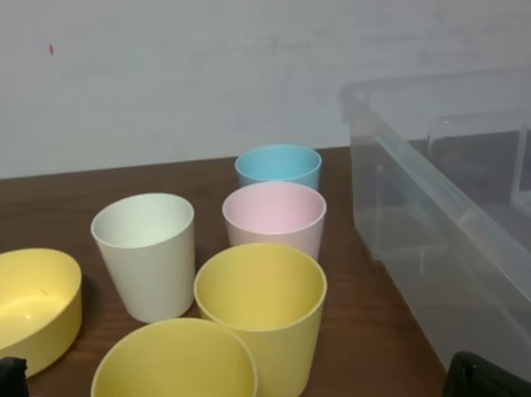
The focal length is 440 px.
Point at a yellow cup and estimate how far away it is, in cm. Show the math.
Position in the image: (261, 281)
Endpoints: (235, 246), (309, 372)
Apparent span = sqrt((309 - 235)^2 + (372 - 246)^2) = 146 px
Real span ≈ 9.0 cm
Depth = focal length * real span / apparent span = 440 * 9.0 / 146 = 27.1 cm
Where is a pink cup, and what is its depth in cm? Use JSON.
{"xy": [273, 210], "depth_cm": 35.6}
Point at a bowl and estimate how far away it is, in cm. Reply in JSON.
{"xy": [0, 312], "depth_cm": 37.0}
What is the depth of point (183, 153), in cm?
61.1
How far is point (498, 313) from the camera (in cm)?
21.0
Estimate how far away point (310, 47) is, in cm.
54.0
